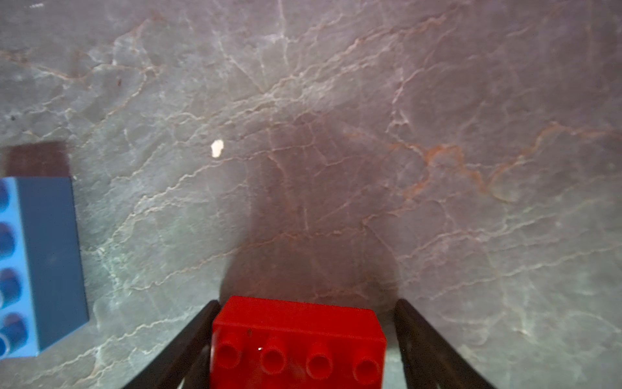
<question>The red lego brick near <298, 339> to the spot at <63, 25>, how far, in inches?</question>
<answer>roughly 6.2 inches</answer>
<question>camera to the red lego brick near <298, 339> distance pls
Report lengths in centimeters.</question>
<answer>roughly 7.5 centimeters</answer>
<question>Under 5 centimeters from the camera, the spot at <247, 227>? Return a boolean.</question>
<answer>false</answer>
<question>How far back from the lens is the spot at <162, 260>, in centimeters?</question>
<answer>roughly 9.9 centimeters</answer>
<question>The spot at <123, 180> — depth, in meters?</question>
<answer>roughly 0.098 meters</answer>
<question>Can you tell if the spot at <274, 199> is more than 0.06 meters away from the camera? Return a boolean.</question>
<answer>true</answer>
